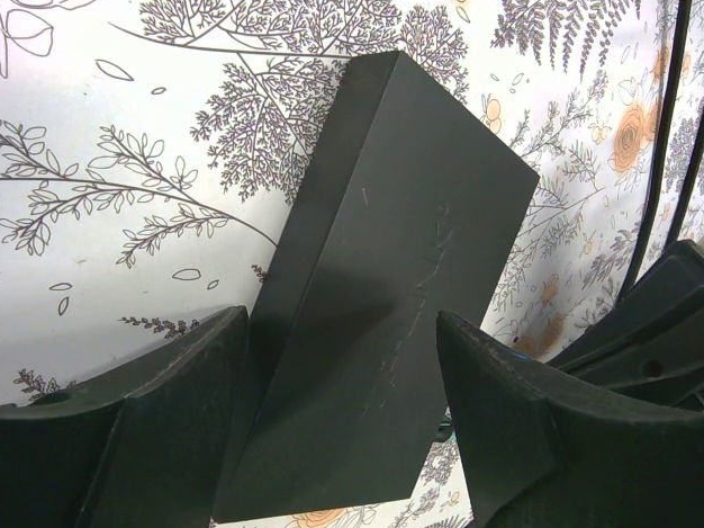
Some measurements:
Please tell me the depth of the surface at (288, 300) as seen from the camera. I need it in cm.
Answer: 13.8 cm
Compare the depth of the surface at (20, 101) and the surface at (348, 222). Which is farther?
Answer: the surface at (348, 222)
Camera-to-surface at (187, 211) range? I need it in cm.
Answer: 13.1 cm
Camera-to-surface at (536, 475) range? I need it in cm.
Answer: 7.2 cm
Is the surface at (116, 234) in excess of 20 cm from the lens? True or false?
Answer: false
Camera-to-surface at (226, 63) range? I need it in cm.
Answer: 12.8 cm
